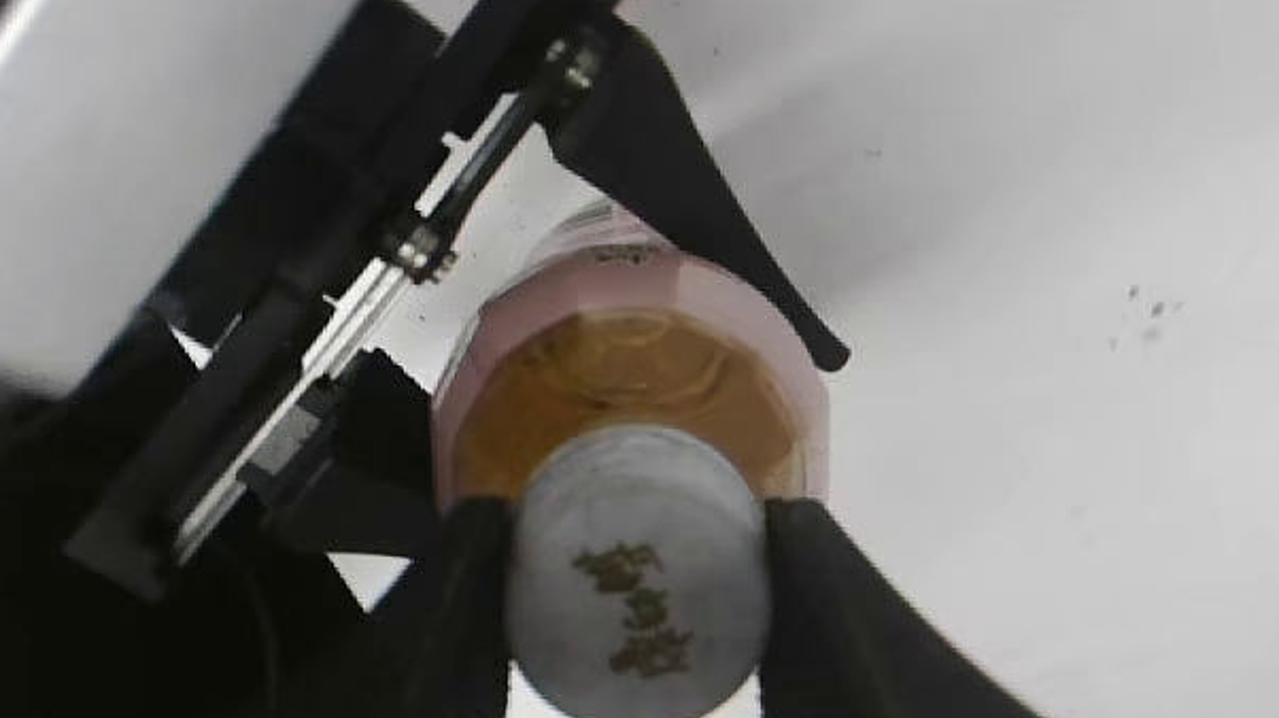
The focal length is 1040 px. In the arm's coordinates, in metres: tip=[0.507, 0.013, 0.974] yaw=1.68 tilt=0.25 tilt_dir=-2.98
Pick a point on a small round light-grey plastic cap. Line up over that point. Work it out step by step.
Small round light-grey plastic cap: pixel (636, 608)
Where the gripper would land: (641, 582)
Gap right in the image ≈ 0.000 m
Gap up in the image ≈ 0.002 m
Image right, in the arm's axes = (cos(yaw), sin(yaw)) = (cos(1.68), sin(1.68)) = (-0.109, 0.994)
Image up, in the arm's axes = (-sin(yaw), cos(yaw)) = (-0.994, -0.109)
Move = gap right × image right + gap up × image up = 0.000 × (-0.109, 0.994) + 0.002 × (-0.994, -0.109) = (-0.002, 0.000) m
New position = tip + move = (0.507, 0.013) + (-0.002, 0.000) = (0.505, 0.013) m
Length of the move = √((-0.002)² + 0.000²) = 0.002 m
Already lined up (within 0.02 m)? 0.002 < 0.02, so yes
